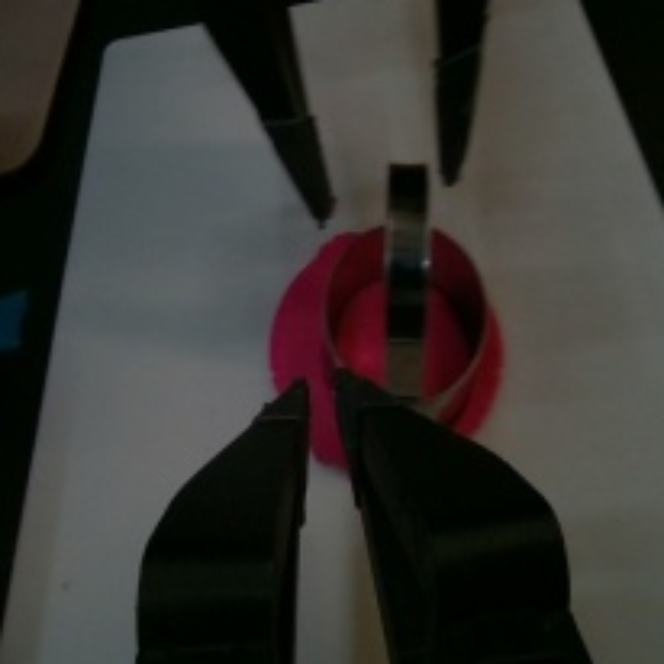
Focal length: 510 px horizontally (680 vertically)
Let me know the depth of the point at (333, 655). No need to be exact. 17 cm.
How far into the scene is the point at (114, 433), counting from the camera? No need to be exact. 21 cm.
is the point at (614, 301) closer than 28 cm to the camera Yes.
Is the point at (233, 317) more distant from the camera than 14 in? No.
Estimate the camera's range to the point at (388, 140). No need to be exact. 26 cm.
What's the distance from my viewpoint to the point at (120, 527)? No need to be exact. 20 cm.
